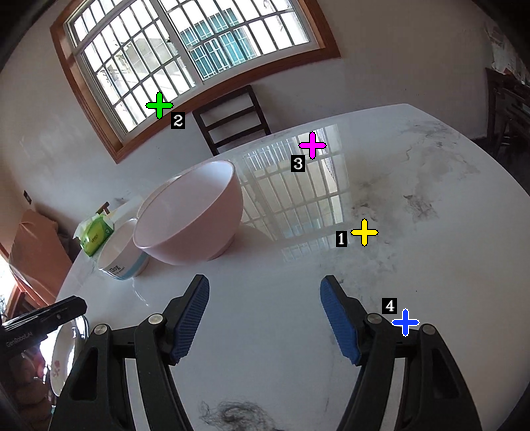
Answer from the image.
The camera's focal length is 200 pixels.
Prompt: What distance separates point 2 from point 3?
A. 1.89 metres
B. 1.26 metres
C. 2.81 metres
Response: B

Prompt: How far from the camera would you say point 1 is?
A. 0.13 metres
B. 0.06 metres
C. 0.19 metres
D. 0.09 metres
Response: C

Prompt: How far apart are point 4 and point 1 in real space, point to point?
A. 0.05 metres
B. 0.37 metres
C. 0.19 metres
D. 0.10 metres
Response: D

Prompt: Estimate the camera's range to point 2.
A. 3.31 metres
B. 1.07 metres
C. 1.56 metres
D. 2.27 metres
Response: B

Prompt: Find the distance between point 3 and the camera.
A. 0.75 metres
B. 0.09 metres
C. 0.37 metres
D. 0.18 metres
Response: C

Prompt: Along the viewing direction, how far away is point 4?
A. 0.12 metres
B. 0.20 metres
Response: A

